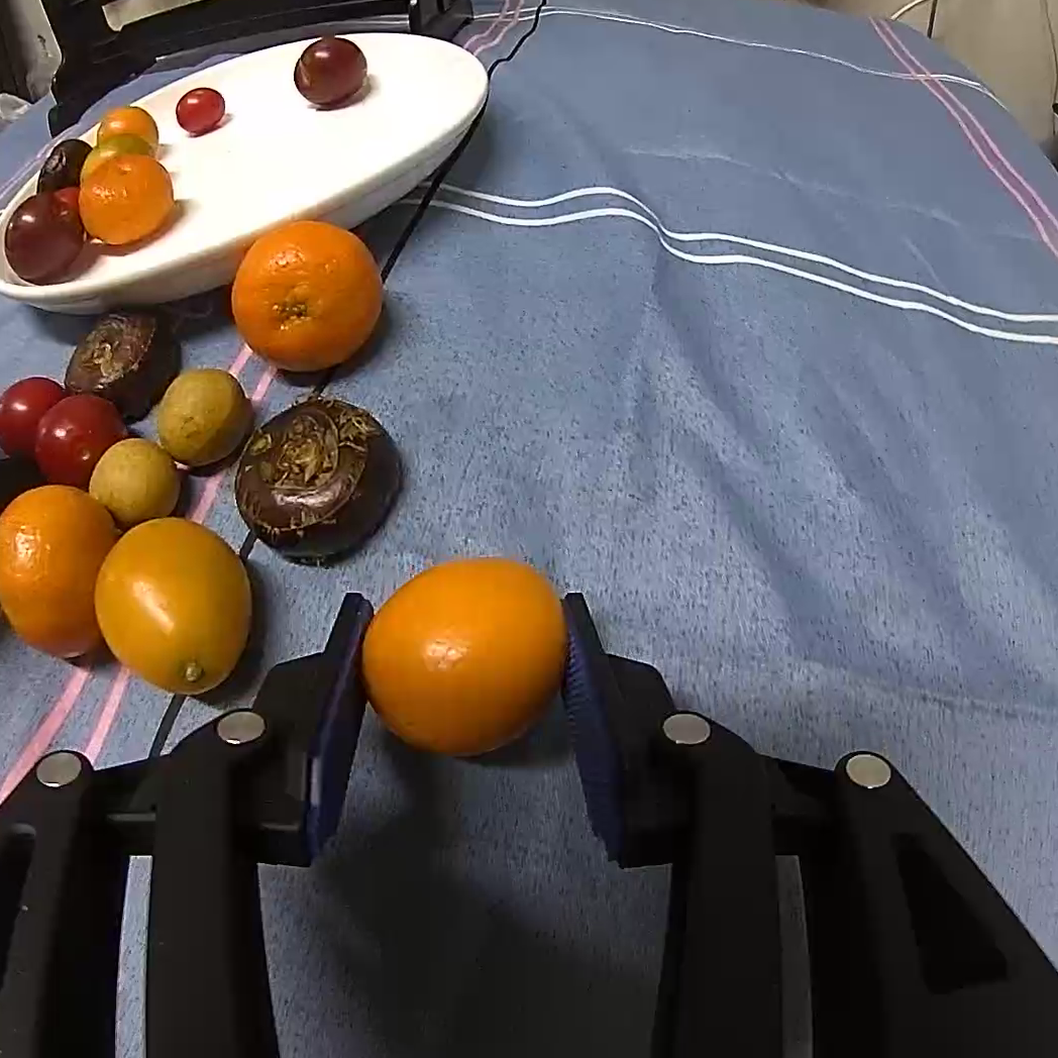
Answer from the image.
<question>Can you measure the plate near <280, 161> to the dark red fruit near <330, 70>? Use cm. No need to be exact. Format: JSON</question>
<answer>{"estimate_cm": 7}</answer>
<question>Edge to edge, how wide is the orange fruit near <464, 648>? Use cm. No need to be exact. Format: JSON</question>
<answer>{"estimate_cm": 3}</answer>
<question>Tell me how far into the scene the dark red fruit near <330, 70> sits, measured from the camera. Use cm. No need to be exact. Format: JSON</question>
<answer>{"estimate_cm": 28}</answer>
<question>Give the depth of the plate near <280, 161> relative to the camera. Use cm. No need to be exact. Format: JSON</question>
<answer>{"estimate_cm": 27}</answer>
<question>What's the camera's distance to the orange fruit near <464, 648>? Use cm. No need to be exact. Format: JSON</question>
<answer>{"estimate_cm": 9}</answer>
